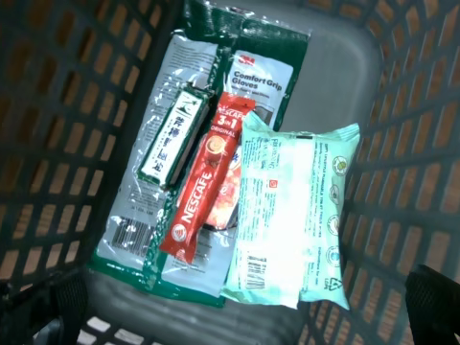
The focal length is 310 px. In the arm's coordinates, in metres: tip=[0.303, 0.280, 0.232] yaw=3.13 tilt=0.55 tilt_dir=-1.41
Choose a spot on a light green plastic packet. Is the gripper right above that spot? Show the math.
Light green plastic packet: at (284, 271)
Where the gripper would land: (263, 240)
Gap right in the image ≈ 0.013 m
Gap up in the image ≈ -0.019 m
Image right, in the arm's axes = (cos(yaw), sin(yaw)) = (cos(3.13), sin(3.13)) = (-1.000, 0.012)
Image up, in the arm's axes = (-sin(yaw), cos(yaw)) = (-0.012, -1.000)
Move = gap right × image right + gap up × image up = 0.013 × (-1.000, 0.012) + (-0.019) × (-0.012, -1.000) = (-0.013, 0.019) m
New position = tip + move = (0.303, 0.280) + (-0.013, 0.019) = (0.290, 0.299) m
Length of the move = √((-0.013)² + 0.019²) = 0.023 m
Lined up (within 0.02 m)? 0.023 ≥ 0.02, so no
